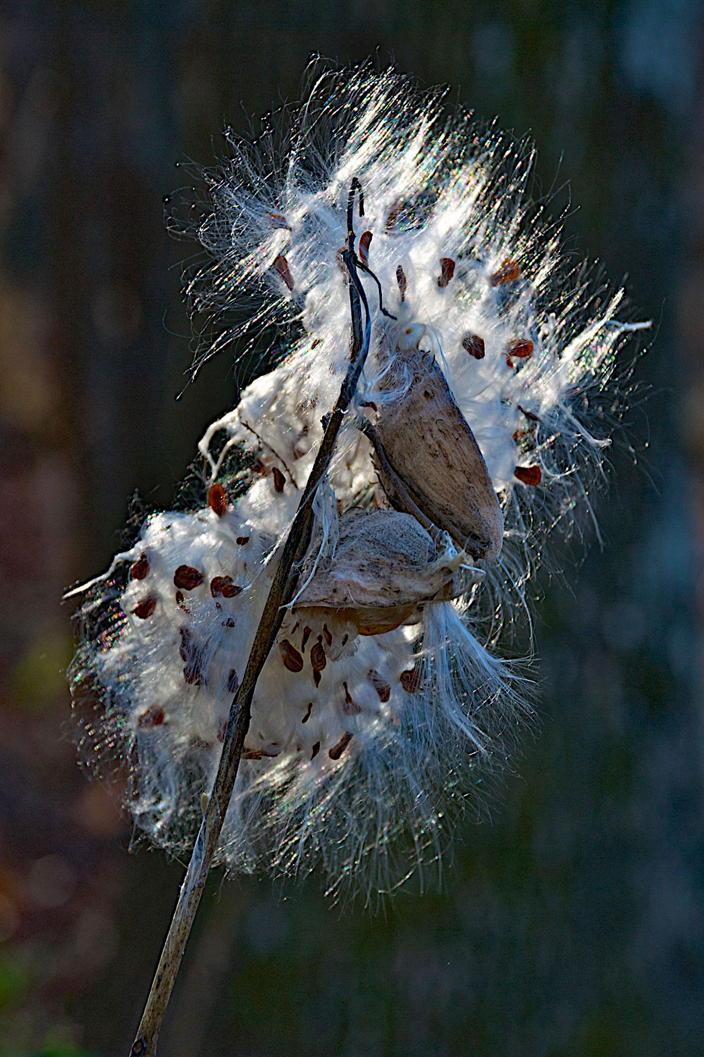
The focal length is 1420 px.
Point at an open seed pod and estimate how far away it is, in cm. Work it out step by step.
Pixel: (435, 460)
Edge pixels: (393, 364), (481, 557)
Span in the image = sqrt((481 - 393)^2 + (557 - 364)^2) = 212 px
True span: about 8.0 cm
Depth = focal length * true span / span in the image = 1420 * 8.0 / 212 = 53.6 cm
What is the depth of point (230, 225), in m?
0.596
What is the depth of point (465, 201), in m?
0.612
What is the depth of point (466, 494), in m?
0.538
